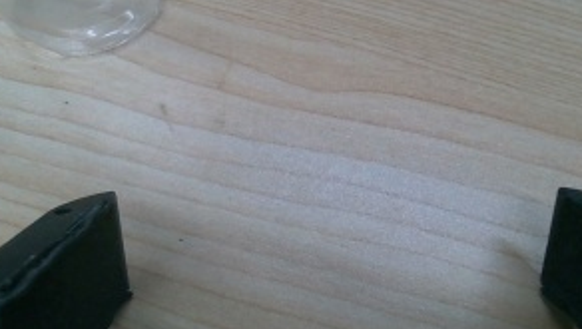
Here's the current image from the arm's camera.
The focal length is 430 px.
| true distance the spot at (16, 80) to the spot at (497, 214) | 13.2 cm |
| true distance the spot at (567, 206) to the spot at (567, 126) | 4.9 cm |
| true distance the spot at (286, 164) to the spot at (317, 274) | 2.8 cm |
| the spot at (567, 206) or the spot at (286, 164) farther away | The spot at (286, 164) |
